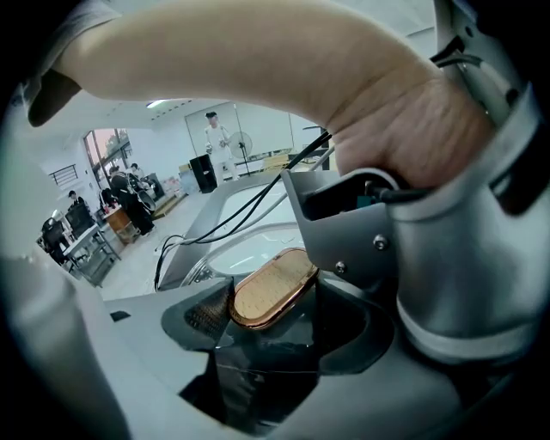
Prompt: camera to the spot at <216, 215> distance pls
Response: 1.3 ft

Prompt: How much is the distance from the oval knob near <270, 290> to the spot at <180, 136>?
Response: 17.1 ft

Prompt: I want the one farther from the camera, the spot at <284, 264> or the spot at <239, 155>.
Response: The spot at <239, 155>

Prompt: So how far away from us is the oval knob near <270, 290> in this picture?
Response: 0.2 ft

